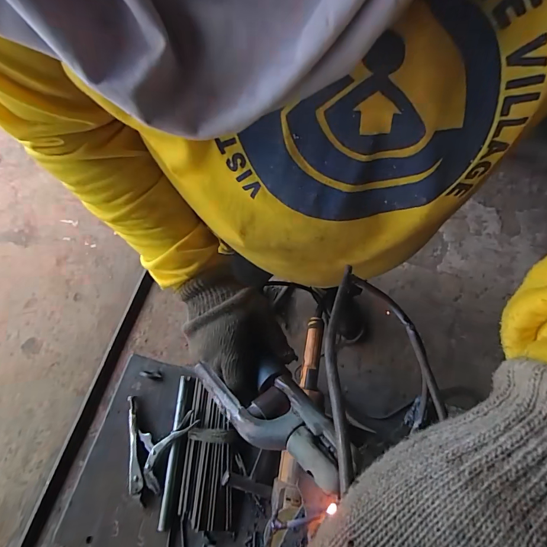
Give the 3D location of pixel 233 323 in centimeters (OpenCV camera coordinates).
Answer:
(-3.9, 5.0, 34.7)

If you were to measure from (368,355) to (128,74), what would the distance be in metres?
1.129

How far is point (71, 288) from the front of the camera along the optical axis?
1.288 meters

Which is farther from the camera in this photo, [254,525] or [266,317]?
[254,525]

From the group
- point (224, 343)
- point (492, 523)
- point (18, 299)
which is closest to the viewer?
point (492, 523)

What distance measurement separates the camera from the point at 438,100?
170 mm

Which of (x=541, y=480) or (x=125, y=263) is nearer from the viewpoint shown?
(x=541, y=480)

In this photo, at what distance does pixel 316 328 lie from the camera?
64.5cm

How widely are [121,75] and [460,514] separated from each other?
0.589ft

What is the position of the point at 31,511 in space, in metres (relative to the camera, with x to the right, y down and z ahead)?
(-0.706, 0.694, 1.018)

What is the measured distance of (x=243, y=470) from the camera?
59.8 centimetres

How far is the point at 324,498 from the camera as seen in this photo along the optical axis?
0.314 metres

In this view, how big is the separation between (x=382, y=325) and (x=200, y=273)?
3.185 feet

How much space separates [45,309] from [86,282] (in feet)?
0.542

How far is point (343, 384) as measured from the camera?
3.627 ft

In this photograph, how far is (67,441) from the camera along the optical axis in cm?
106.3

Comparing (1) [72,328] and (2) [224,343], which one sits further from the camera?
(1) [72,328]

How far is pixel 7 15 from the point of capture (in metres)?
0.138

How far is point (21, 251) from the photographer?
137.2 centimetres

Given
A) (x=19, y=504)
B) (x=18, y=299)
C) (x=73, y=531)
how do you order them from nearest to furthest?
1. (x=73, y=531)
2. (x=19, y=504)
3. (x=18, y=299)

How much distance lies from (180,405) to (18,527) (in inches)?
33.33

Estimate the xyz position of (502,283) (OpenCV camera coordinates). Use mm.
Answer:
(820, 36, 1242)

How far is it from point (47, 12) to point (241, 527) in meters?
0.697
